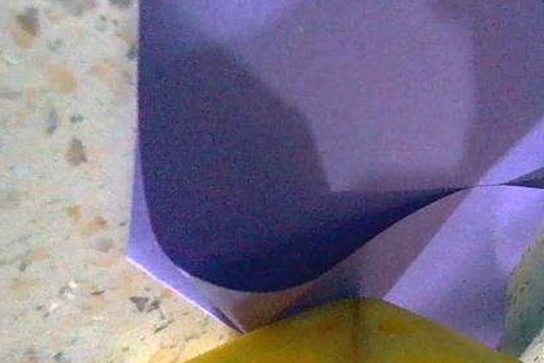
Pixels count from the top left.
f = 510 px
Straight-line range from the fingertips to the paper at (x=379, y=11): 2.2 in.
